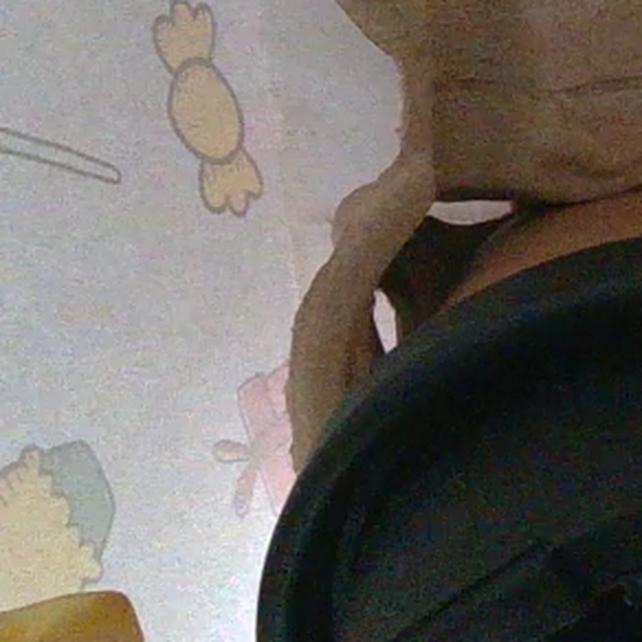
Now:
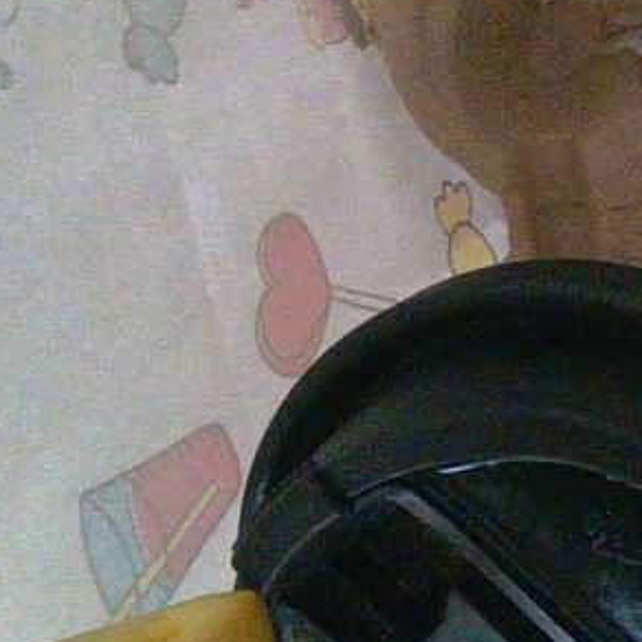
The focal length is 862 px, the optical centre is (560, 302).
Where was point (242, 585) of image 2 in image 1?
on the gripper
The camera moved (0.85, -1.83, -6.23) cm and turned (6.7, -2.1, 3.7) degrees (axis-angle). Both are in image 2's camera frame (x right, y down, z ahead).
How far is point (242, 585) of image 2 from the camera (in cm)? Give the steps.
In image 1: it moves with the camera, so can't triangulate
Estimated depth: about 9.3 cm
